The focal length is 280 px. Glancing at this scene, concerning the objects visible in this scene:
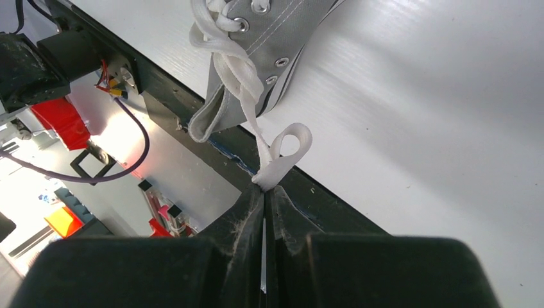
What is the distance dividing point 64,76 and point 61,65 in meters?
0.015

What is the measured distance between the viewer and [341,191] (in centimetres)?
27.8

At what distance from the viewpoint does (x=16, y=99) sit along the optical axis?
1.114 feet

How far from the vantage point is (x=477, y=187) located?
0.603 ft

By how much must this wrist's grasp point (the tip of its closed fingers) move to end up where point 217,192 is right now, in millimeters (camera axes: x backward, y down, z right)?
(-343, 52, -90)

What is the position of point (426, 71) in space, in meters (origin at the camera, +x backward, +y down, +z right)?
(-0.159, -0.047, 0.091)

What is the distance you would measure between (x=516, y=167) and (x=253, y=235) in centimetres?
17.1

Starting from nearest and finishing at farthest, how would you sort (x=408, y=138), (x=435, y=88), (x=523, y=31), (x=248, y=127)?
(x=523, y=31) → (x=435, y=88) → (x=408, y=138) → (x=248, y=127)

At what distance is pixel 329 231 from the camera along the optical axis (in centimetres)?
33.8

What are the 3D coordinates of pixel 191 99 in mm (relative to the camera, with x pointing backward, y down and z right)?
(-350, -68, -99)

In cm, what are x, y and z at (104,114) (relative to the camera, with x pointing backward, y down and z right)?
(-65.7, -9.2, -39.5)

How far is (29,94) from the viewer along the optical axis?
1.132 ft

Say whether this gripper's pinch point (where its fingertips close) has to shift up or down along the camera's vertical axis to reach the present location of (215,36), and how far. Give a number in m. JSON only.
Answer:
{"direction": "up", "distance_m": 0.078}

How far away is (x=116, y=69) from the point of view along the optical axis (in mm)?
419

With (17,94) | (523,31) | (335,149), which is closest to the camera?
(523,31)

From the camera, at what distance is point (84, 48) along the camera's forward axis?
15.39 inches

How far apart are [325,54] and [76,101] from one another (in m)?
0.800

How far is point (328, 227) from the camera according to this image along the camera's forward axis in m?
0.334

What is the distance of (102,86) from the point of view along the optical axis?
0.454 meters

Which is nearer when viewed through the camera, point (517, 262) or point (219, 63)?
point (219, 63)

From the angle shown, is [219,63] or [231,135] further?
[231,135]

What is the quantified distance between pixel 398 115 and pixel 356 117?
0.032 metres

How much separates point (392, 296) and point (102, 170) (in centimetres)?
160.0

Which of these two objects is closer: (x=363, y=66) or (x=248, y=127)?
(x=363, y=66)

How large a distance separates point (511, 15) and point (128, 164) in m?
0.889

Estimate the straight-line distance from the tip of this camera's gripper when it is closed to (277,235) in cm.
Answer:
7.1

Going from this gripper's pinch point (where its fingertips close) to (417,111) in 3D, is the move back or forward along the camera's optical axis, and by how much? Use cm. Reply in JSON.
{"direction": "forward", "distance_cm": 2.8}
